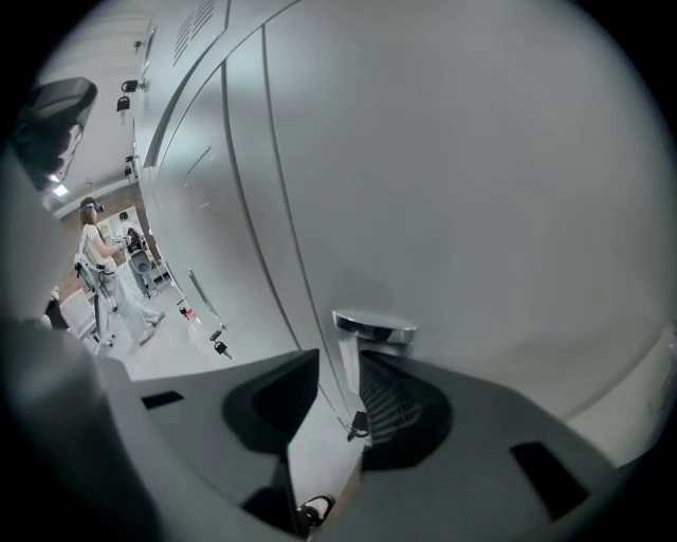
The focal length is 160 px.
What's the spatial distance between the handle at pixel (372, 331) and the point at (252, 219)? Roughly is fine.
101 millimetres
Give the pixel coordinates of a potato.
I can't see the potato here.
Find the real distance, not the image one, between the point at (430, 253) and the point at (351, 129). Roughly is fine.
49 millimetres
